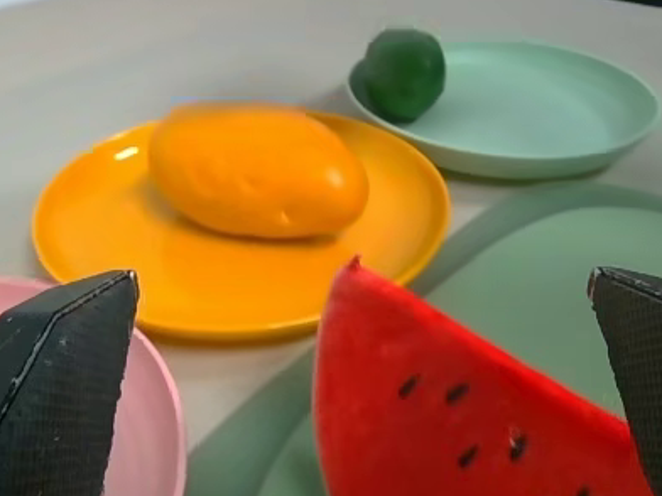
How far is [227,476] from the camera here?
20.4cm

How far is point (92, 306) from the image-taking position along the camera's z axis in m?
0.084

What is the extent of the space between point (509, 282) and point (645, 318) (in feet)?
0.650

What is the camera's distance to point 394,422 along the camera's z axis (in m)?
0.168

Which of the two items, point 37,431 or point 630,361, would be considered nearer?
point 37,431

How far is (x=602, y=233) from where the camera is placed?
315mm

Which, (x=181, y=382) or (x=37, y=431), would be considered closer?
(x=37, y=431)

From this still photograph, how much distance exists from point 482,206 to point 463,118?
104 millimetres

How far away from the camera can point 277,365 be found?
244mm

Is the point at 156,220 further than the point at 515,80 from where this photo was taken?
No

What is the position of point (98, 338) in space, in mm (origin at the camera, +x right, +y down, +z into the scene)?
(-30, 12, 86)

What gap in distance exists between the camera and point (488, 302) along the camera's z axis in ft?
0.896

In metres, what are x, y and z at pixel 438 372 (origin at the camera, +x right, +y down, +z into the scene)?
(0.025, 0.029, 0.159)

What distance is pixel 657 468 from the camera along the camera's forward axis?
8.7cm

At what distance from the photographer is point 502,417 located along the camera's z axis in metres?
0.148

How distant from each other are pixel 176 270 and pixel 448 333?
163mm

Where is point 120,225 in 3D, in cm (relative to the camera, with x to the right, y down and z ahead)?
(-10.2, -1.1, 31.9)

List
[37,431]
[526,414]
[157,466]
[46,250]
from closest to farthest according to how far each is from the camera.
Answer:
[37,431] → [526,414] → [157,466] → [46,250]

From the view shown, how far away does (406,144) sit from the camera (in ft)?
1.176

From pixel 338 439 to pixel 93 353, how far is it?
0.106 metres

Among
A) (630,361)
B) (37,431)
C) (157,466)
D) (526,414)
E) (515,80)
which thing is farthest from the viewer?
(515,80)

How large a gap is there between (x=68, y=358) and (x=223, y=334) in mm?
173

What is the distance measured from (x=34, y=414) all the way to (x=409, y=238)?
0.246m
